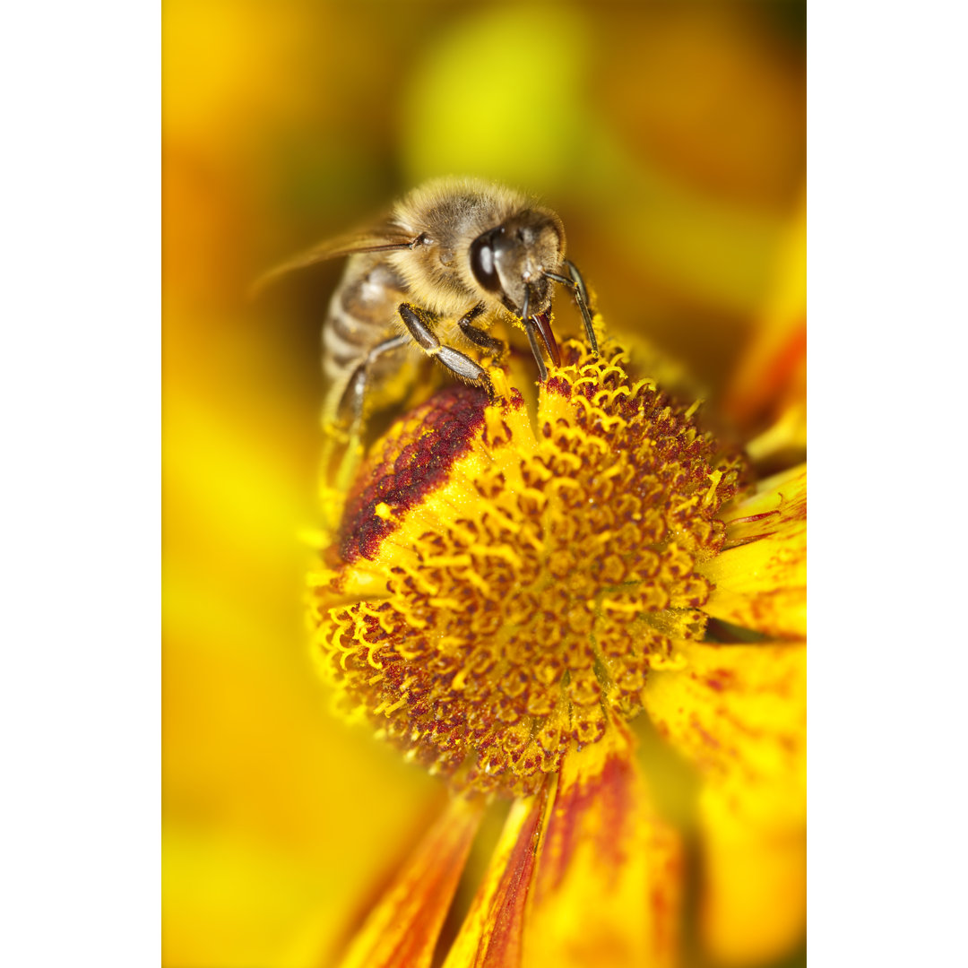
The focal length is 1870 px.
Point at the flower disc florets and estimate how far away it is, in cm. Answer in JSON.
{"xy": [522, 570], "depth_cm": 6.6}
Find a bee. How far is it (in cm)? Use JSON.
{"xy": [439, 289], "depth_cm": 6.8}
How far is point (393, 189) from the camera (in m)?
0.070
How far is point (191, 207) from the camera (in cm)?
7.1
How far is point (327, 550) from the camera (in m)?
0.072
